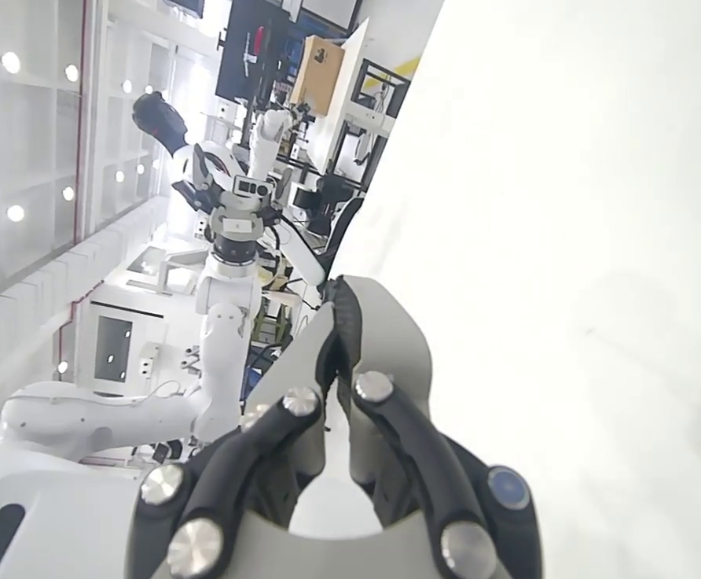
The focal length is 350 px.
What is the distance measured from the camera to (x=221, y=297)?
1.845 feet

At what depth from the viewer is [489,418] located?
0.896 ft

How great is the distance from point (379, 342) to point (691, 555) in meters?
0.173

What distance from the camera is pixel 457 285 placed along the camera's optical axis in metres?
0.365

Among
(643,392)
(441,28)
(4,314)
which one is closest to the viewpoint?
(643,392)

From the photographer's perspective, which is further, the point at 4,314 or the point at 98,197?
the point at 98,197

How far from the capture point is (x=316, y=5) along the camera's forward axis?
14.580 ft

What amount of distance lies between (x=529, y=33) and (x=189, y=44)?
570.7cm

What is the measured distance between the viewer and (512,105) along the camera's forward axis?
1.123ft

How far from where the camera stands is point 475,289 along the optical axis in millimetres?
335

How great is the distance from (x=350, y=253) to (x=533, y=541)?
732 mm

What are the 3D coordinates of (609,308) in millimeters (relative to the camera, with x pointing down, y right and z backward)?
(12, 157, -204)

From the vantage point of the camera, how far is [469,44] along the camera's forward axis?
0.456 metres

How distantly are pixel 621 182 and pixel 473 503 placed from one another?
24.0cm

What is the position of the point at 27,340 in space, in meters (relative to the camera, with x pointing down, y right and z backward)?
(0.593, -3.682, -4.140)

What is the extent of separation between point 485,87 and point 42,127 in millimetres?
5494

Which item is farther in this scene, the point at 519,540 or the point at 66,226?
the point at 66,226

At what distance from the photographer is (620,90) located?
233 mm

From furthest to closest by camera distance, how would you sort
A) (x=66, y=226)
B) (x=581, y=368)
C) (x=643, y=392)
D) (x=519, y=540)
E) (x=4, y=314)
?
1. (x=66, y=226)
2. (x=4, y=314)
3. (x=581, y=368)
4. (x=643, y=392)
5. (x=519, y=540)

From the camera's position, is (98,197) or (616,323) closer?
(616,323)

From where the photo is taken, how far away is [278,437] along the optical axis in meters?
0.077

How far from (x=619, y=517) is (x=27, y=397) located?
0.709 meters

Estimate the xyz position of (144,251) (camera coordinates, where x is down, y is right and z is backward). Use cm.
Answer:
(-55.0, -302.8, -531.2)
